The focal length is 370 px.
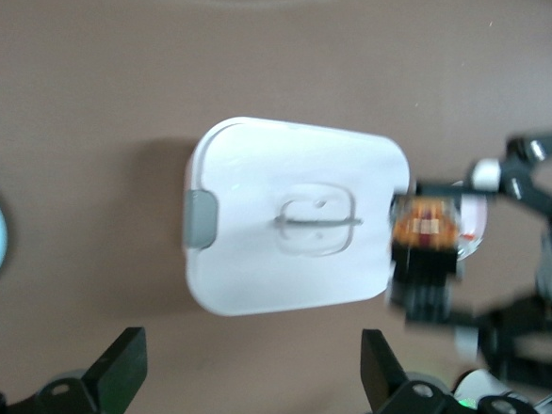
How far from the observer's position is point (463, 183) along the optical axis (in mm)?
330

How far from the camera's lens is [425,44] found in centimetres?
74.0

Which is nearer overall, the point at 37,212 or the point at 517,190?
the point at 517,190

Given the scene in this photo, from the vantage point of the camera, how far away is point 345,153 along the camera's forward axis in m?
0.491

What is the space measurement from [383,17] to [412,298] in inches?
22.88

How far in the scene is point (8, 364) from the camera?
468mm

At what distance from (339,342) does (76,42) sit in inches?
26.07

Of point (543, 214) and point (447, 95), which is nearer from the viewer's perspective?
point (543, 214)

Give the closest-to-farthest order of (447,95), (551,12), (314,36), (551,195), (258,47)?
(551,195) → (258,47) → (314,36) → (447,95) → (551,12)

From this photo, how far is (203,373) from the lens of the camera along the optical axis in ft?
1.948

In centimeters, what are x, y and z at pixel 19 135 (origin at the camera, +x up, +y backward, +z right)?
(8.8, -45.0, -31.8)

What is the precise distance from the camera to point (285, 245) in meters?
0.461

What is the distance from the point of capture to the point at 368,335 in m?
0.142

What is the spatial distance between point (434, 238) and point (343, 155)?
0.217 m

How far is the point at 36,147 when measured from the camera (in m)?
0.459

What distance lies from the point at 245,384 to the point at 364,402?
0.295 m

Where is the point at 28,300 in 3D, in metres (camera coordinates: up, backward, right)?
(-0.122, -0.471, -0.323)

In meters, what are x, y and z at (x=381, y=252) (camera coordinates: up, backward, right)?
(-0.068, -0.542, 0.158)

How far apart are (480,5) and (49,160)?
0.900 m

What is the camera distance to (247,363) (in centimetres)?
62.9

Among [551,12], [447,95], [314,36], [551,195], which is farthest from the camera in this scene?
[551,12]

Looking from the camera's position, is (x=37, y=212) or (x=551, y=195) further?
(x=37, y=212)

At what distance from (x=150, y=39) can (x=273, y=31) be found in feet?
0.643
